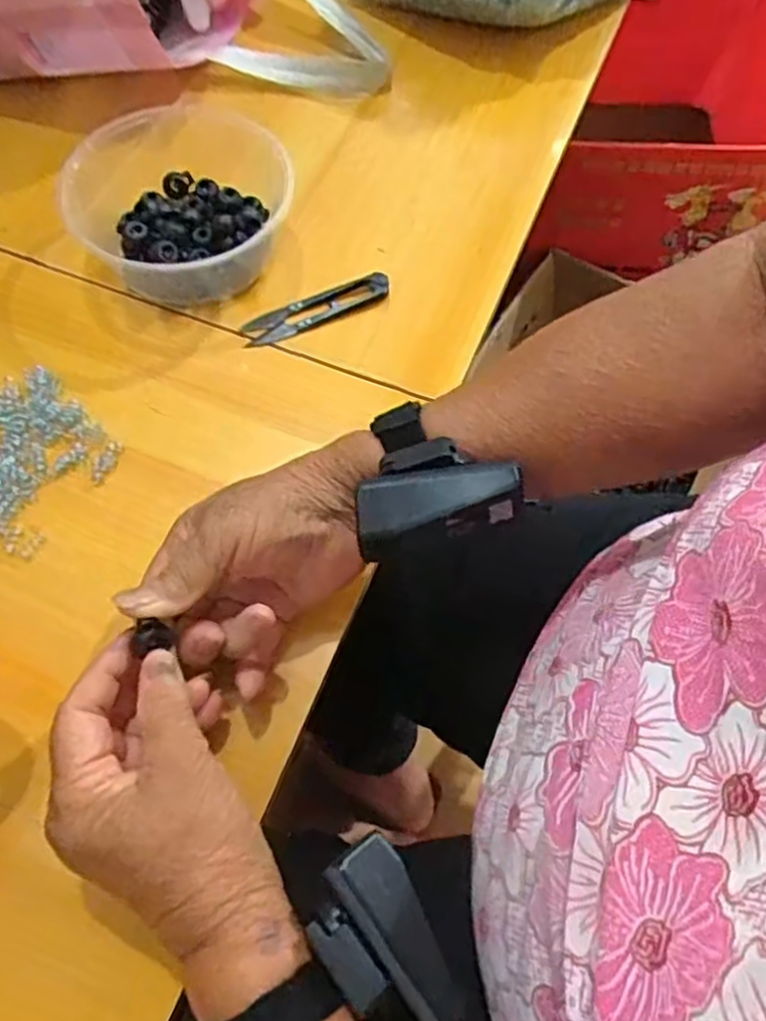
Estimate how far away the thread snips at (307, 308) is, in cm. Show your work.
Edges: (246, 338), (389, 281)
Real size: about 10.0 cm
Apparent size = sqrt((389 - 246)^2 + (338 - 281)^2) = 154 px
Focal length: about 720 px
Distance from the camera = focal length * real size / apparent size = 720 * 10.0 / 154 = 46.8 cm
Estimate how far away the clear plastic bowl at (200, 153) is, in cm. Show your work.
Edges: (59, 205), (291, 205)
Real size: about 15.2 cm
Apparent size = 291 - 59 = 232 px
Distance from the camera = focal length * real size / apparent size = 720 * 15.2 / 232 = 47.2 cm
